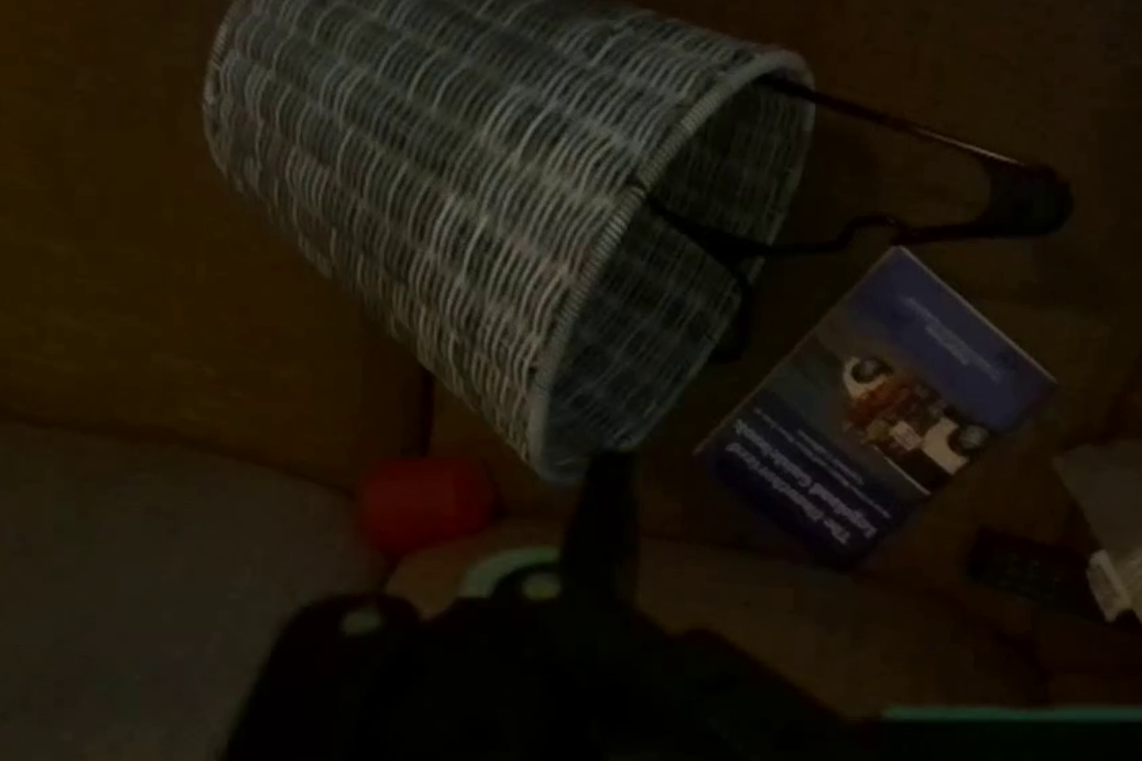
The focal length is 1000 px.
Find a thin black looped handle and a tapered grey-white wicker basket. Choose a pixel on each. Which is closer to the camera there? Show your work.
Thin black looped handle: at (1026, 200), depth ≈ 60.7 cm
Tapered grey-white wicker basket: at (502, 184), depth ≈ 50.2 cm
Compare the depths: 50.2 < 60.7
Closer: tapered grey-white wicker basket
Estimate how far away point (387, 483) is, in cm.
82.3
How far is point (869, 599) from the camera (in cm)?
79.3
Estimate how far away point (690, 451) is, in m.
0.789
